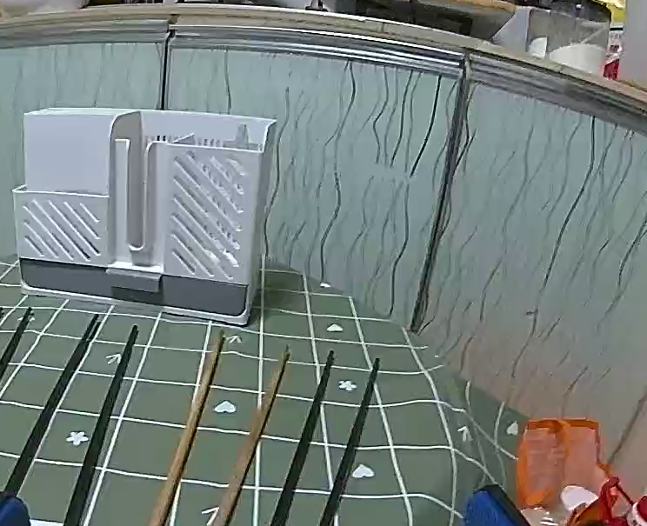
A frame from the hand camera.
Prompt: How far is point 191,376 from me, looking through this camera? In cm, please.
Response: Approx. 40.0 cm.

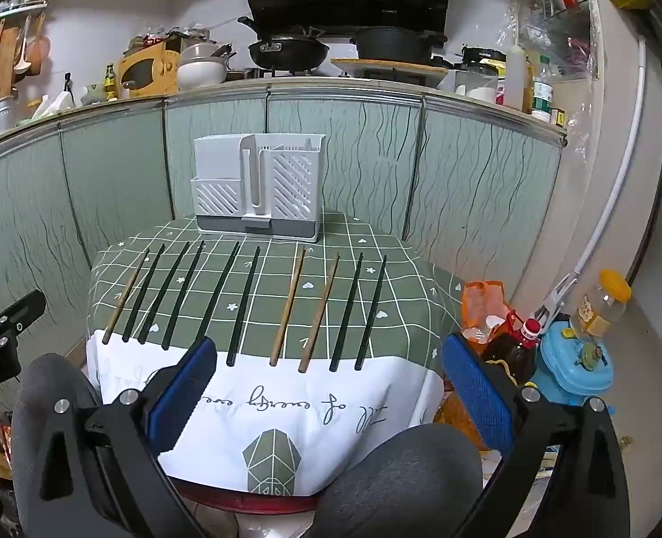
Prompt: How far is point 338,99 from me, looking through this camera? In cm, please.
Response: Approx. 66.0 cm.

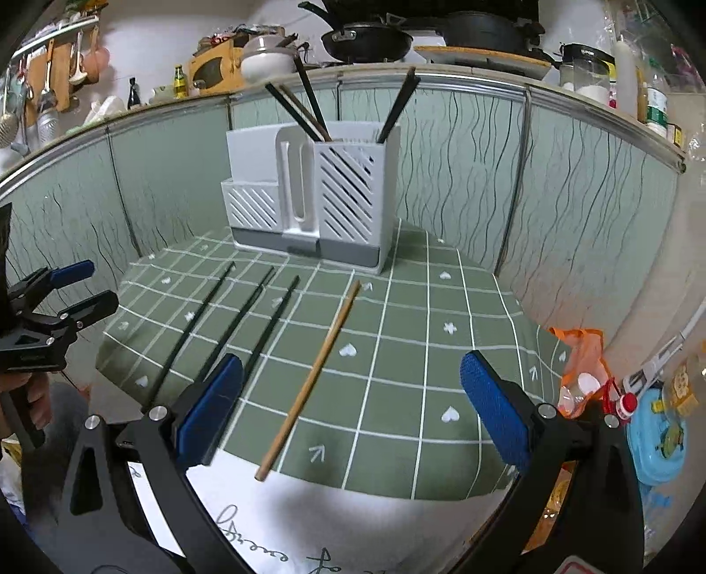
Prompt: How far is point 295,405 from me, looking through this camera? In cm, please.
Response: Approx. 19.9 cm.

